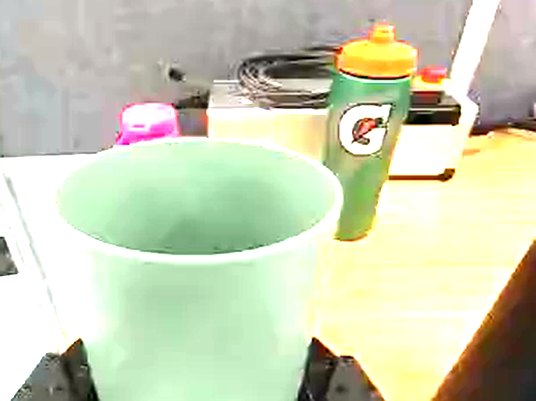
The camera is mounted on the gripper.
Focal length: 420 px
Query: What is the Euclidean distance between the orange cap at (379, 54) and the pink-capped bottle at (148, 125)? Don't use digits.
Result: Nine inches.
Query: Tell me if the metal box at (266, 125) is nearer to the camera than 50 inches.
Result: Yes.
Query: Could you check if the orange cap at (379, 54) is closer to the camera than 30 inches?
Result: Yes.
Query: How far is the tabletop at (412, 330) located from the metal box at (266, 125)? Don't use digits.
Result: Twelve inches.
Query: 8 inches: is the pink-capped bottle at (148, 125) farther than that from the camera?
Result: Yes.
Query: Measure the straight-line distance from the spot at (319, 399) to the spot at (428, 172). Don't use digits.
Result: Twenty-two inches.
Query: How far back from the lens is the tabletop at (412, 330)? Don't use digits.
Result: Sixteen inches.
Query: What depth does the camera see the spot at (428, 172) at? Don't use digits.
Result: Twenty-five inches.
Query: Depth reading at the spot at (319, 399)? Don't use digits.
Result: Five inches.
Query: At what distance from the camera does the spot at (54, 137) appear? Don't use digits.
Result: Thirty inches.
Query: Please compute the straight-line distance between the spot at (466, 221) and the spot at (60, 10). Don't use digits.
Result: Twenty-six inches.
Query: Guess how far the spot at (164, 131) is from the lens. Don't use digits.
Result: Fifteen inches.
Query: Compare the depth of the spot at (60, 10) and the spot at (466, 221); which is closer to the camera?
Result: The spot at (466, 221).
